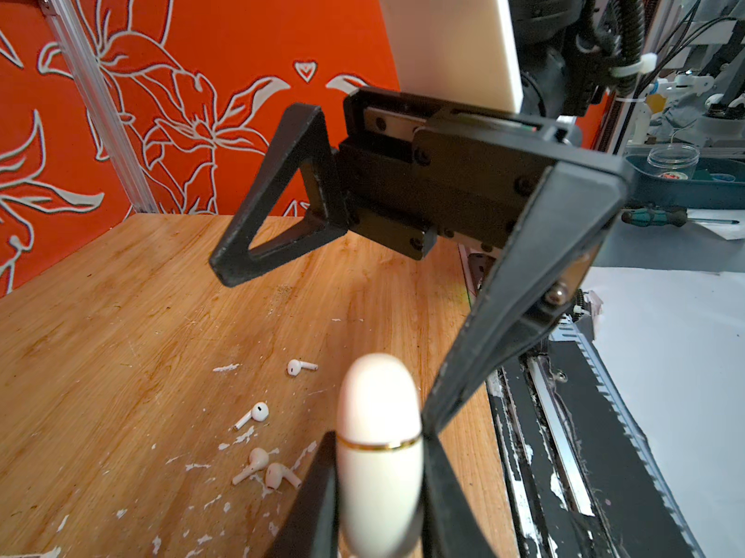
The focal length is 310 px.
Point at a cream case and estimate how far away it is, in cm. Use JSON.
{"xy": [377, 459], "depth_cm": 6.9}
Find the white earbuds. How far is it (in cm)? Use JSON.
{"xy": [254, 413], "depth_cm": 30.8}
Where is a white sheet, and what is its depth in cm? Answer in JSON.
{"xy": [721, 386], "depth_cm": 32.6}
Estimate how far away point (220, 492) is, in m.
0.262
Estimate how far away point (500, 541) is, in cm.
23.1
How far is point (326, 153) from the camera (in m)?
0.149
